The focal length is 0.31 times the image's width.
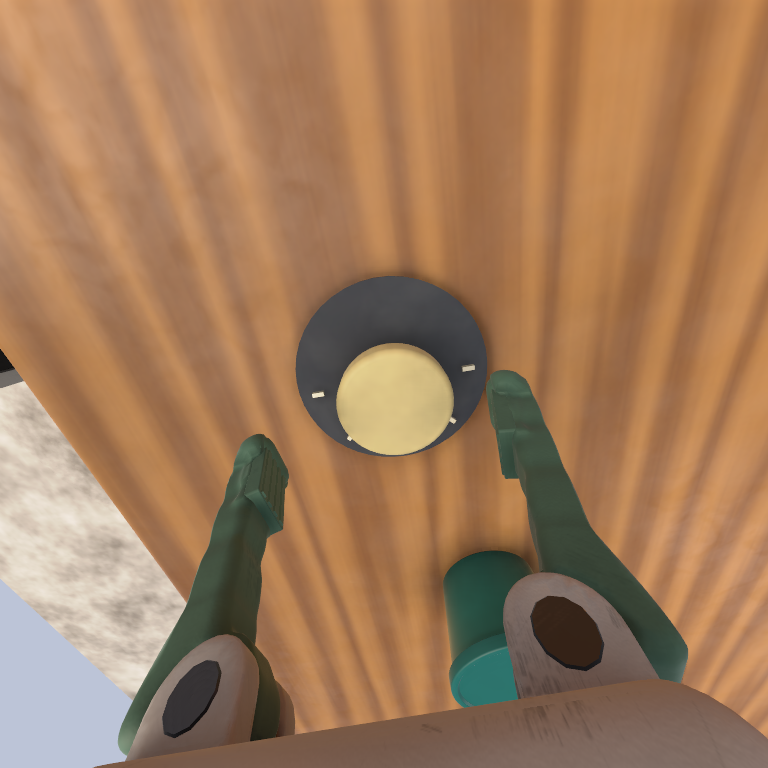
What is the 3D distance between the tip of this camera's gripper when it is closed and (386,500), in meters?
0.144

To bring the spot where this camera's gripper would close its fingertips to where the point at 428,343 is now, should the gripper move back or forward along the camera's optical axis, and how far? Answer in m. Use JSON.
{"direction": "forward", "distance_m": 0.048}

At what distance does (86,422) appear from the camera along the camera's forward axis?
215 mm

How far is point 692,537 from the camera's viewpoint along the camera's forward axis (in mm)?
276

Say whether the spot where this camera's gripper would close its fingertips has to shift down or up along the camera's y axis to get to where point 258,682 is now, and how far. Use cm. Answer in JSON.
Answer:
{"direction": "down", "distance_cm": 3.5}

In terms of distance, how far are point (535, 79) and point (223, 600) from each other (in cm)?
25.3

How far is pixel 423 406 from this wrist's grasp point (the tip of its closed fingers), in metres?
0.031

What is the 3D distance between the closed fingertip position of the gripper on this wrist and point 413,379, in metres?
0.032

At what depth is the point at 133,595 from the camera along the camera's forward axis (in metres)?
1.521

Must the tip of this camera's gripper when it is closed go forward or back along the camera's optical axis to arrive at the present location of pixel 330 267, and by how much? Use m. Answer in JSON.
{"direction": "forward", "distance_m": 0.042}

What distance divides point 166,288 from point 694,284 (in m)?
0.347

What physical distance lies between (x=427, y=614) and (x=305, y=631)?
0.144 m

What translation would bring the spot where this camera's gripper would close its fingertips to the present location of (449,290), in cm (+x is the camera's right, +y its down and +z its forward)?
(4.5, -8.3, 4.9)

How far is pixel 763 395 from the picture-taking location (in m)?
0.217

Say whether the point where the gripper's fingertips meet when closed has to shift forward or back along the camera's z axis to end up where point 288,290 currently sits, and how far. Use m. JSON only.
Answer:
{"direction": "forward", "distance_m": 0.047}

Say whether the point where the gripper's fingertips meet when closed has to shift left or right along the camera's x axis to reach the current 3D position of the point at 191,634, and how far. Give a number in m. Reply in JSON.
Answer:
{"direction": "left", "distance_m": 0.041}

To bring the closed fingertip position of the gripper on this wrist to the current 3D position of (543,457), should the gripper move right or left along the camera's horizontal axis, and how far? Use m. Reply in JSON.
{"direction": "right", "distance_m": 0.047}

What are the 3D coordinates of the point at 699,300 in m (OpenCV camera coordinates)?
(0.214, -0.057, 0.189)

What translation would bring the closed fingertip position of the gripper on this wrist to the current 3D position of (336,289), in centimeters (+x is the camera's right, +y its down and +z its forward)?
(-3.0, -8.3, 4.7)

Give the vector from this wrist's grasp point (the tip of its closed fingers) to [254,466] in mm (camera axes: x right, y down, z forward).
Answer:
(-52, 13, -20)
